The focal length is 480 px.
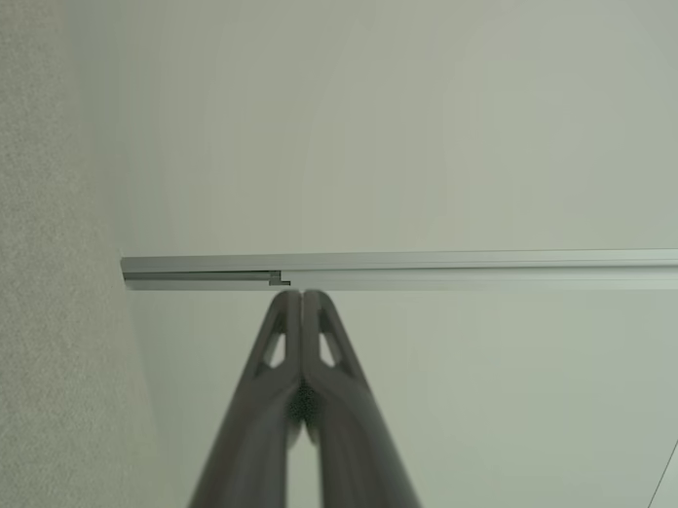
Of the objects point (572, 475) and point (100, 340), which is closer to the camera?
point (100, 340)

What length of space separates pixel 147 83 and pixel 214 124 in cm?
9.9

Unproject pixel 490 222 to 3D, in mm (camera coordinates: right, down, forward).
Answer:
(227, -47, 733)

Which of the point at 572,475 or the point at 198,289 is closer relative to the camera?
the point at 198,289

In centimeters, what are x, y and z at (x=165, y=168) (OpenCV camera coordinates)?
(-24.6, -12.1, 66.7)

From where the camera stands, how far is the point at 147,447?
42.5 cm

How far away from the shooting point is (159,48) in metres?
0.603

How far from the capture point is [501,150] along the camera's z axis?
2.251ft

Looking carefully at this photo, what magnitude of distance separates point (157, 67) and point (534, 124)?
504 millimetres

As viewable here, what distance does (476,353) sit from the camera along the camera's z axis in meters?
0.783

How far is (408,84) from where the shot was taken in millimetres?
644

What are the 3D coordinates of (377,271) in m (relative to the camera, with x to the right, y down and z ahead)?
(0.059, 0.027, 0.748)

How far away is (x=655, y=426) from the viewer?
0.847 m

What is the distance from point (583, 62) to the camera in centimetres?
61.9

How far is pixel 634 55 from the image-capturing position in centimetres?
61.6

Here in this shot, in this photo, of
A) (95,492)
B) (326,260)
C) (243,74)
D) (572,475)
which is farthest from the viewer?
(572,475)

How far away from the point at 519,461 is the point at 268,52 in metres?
0.798

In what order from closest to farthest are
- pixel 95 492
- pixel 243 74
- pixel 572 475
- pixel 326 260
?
1. pixel 95 492
2. pixel 243 74
3. pixel 326 260
4. pixel 572 475

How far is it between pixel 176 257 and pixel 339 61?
37.1cm

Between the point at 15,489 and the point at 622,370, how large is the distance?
2.802 feet

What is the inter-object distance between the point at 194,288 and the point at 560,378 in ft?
2.033

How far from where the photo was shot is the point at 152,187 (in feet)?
2.221

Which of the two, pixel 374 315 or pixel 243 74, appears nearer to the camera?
pixel 243 74
